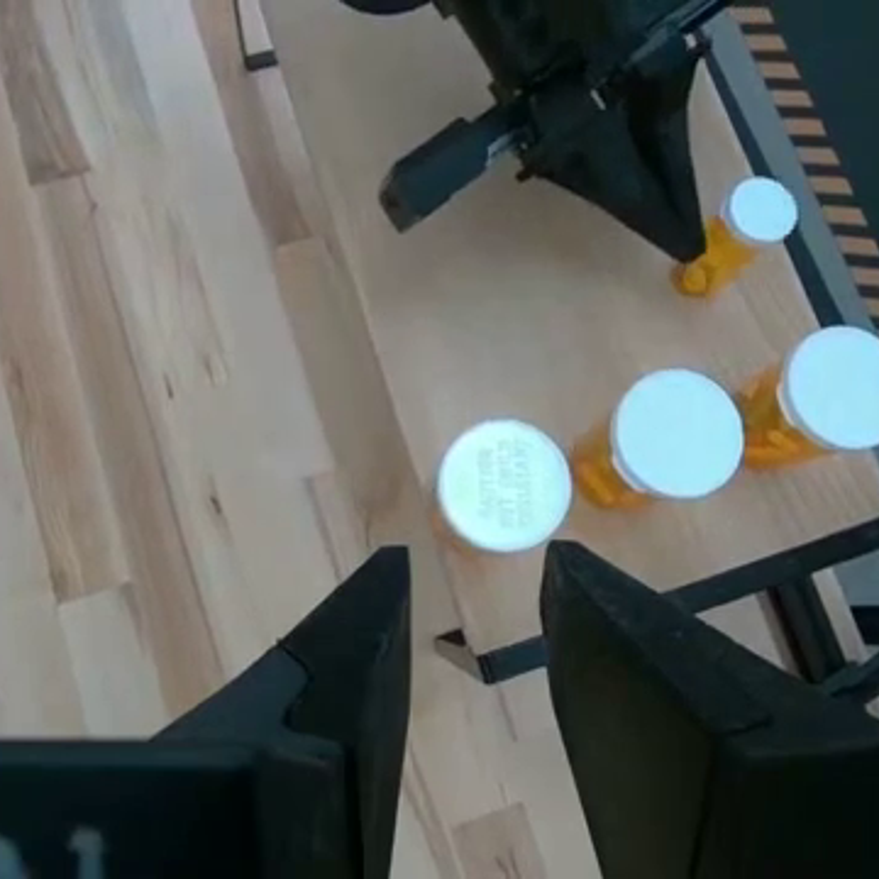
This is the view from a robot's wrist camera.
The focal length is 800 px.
Measuring x from the photo's centre, increasing to the right, is the small orange bottle seen at (760,216)'s horizontal error positive or negative?
Answer: positive
If a laser pointer's dot moved from the white cap seen at (504,477) to the small orange bottle seen at (760,216) on a screen displaying this picture, would it travel left or right?
Answer: right
